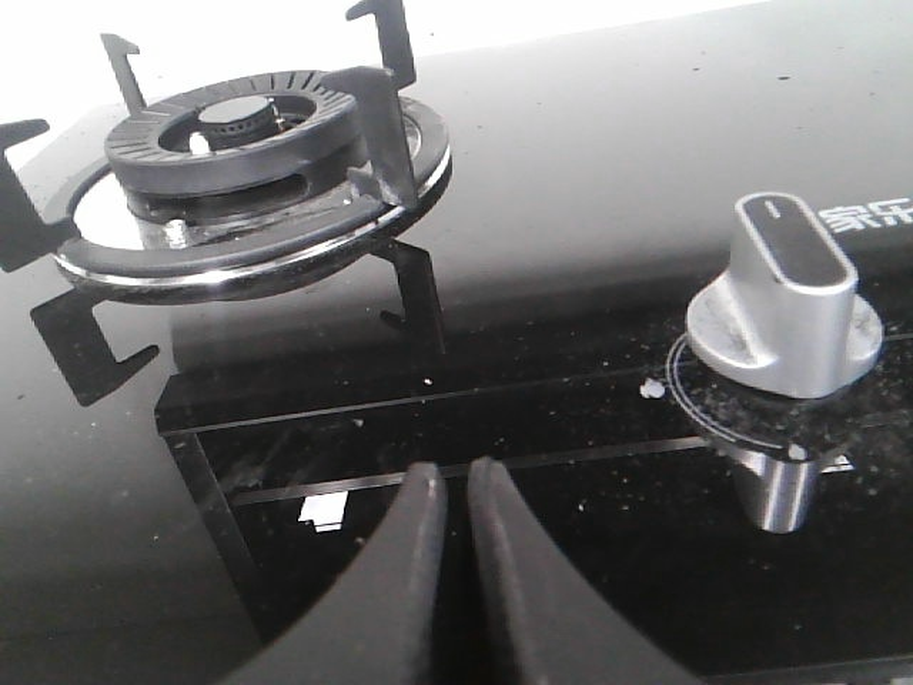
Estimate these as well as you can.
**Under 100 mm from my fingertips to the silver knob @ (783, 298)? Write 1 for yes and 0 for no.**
1

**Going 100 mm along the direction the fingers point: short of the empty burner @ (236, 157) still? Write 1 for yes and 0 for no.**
1

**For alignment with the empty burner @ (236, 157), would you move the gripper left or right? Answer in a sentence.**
Horizontally, the empty burner @ (236, 157) is offset from the gripper to the left.

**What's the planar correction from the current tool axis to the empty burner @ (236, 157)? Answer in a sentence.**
To center the empty burner @ (236, 157) on the tool axis, the gripper moves 85 mm left and 31 mm up.

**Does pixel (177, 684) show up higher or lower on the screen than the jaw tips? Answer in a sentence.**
In the frame, pixel (177, 684) appears lower than the jaw tips.

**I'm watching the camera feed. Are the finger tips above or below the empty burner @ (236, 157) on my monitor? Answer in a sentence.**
In the photo, the finger tips are below the empty burner @ (236, 157).

